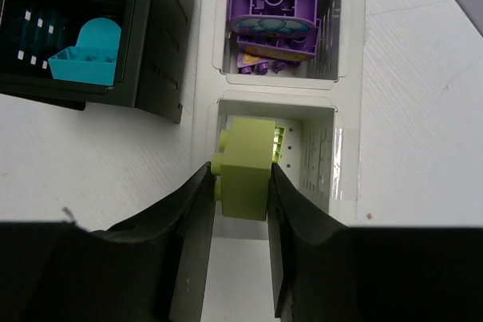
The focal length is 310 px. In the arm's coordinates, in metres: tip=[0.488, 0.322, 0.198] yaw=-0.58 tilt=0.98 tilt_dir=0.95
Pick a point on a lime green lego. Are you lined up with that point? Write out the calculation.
Lime green lego: at (243, 165)
Where the gripper would land, going straight down: (242, 169)
Gap right in the image ≈ 0.000 m
Gap up in the image ≈ 0.001 m
Image right, in the arm's axes = (cos(yaw), sin(yaw)) = (cos(-0.58), sin(-0.58)) = (0.836, -0.548)
Image up, in the arm's axes = (-sin(yaw), cos(yaw)) = (0.548, 0.836)
Move = gap right × image right + gap up × image up = 0.000 × (0.836, -0.548) + 0.001 × (0.548, 0.836) = (0.001, 0.001) m
New position = tip + move = (0.488, 0.322) + (0.001, 0.001) = (0.489, 0.323) m
Length of the move = √(0.001² + 0.001²) = 0.001 m
Lined up (within 0.02 m)? 0.001 < 0.02, so yes
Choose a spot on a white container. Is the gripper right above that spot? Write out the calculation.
White container: at (314, 100)
Where the gripper would land, going straight down: (242, 169)
Gap right in the image ≈ 0.046 m
Gap up in the image ≈ 0.043 m
Image right, in the arm's axes = (cos(yaw), sin(yaw)) = (cos(-0.58), sin(-0.58)) = (0.836, -0.548)
Image up, in the arm's axes = (-sin(yaw), cos(yaw)) = (0.548, 0.836)
Move = gap right × image right + gap up × image up = 0.046 × (0.836, -0.548) + 0.043 × (0.548, 0.836) = (0.062, 0.011) m
New position = tip + move = (0.488, 0.322) + (0.062, 0.011) = (0.550, 0.333) m
Length of the move = √(0.062² + 0.011²) = 0.063 m
Lined up (within 0.02 m)? 0.063 ≥ 0.02, so no
